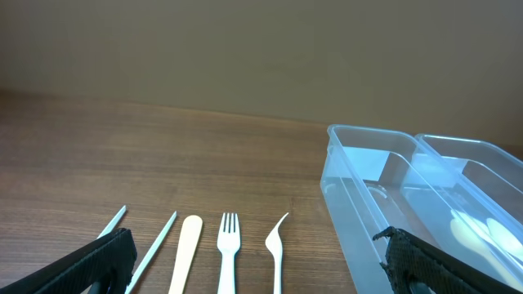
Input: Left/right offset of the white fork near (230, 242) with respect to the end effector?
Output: left 3.6 cm
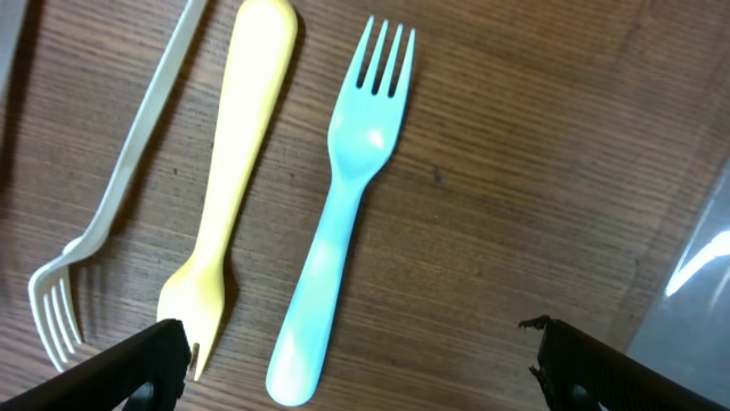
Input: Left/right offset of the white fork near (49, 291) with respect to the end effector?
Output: left 12.6 cm
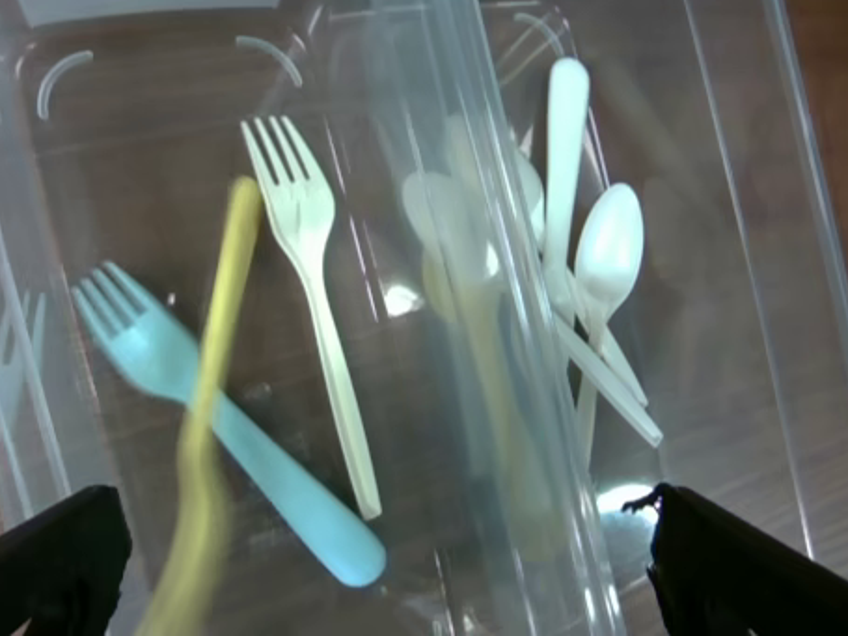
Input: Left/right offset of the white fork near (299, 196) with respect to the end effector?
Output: left 3.9 cm
